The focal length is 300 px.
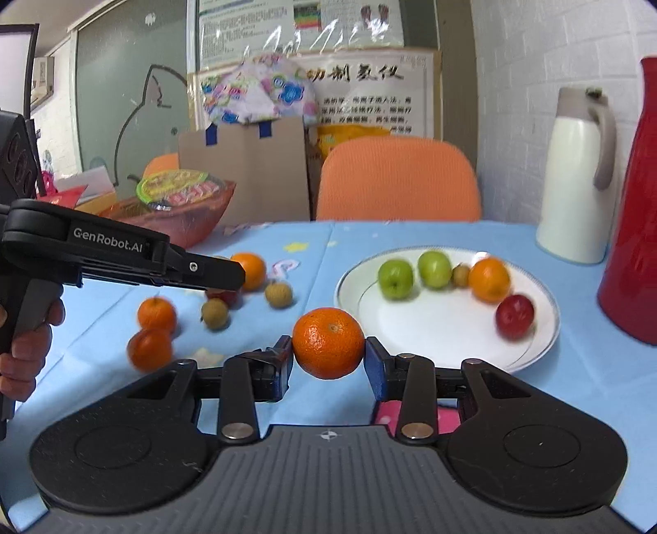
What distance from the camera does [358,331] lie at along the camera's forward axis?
138 mm

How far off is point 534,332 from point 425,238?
263 mm

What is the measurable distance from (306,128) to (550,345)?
3.090ft

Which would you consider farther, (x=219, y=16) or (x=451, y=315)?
(x=219, y=16)

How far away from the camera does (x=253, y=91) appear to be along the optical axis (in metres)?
0.871

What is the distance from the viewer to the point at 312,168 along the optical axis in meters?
1.007

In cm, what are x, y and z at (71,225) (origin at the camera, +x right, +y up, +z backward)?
(-10.5, 1.7, -9.1)

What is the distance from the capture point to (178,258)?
5.34 inches

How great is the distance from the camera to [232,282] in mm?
174

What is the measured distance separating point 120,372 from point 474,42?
50.00 inches

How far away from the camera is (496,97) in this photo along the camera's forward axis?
73.3cm

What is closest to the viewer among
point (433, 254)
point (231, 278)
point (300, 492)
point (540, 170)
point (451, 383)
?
point (300, 492)

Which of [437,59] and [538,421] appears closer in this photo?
[538,421]

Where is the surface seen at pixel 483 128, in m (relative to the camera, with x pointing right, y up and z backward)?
(0.527, 0.473, -0.876)

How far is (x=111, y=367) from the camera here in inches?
8.71

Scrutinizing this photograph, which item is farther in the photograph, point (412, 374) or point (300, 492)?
point (412, 374)

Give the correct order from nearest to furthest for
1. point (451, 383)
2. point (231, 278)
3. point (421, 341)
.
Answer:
point (451, 383) < point (231, 278) < point (421, 341)

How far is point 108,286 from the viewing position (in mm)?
364

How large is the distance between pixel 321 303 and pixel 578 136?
1.357 feet

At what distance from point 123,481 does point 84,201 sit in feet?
1.990

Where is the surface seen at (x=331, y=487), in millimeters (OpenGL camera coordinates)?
(0, -35, -40)

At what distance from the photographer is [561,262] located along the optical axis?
357 mm

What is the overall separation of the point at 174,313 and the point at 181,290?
0.088 m
